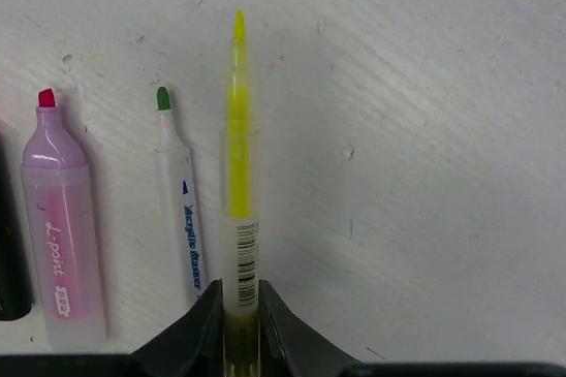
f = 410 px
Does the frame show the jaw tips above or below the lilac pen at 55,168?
below

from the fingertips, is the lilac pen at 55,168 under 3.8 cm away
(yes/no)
no

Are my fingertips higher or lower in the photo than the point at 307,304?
higher

